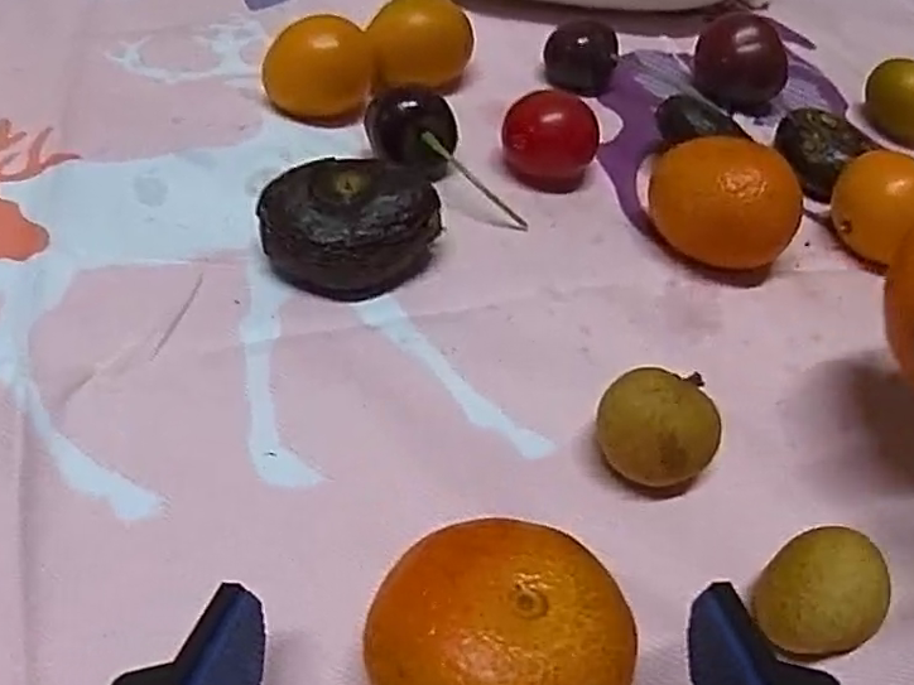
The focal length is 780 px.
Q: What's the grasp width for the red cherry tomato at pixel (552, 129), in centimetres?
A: Roughly 2.9 centimetres.
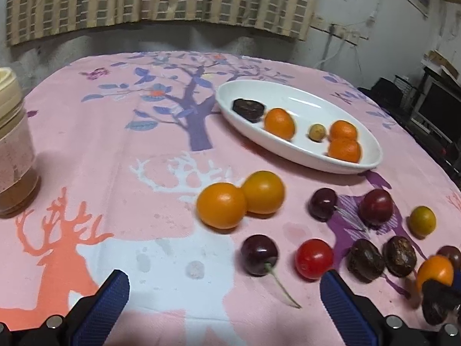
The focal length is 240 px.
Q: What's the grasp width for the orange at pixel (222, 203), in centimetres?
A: Roughly 3.6 centimetres.
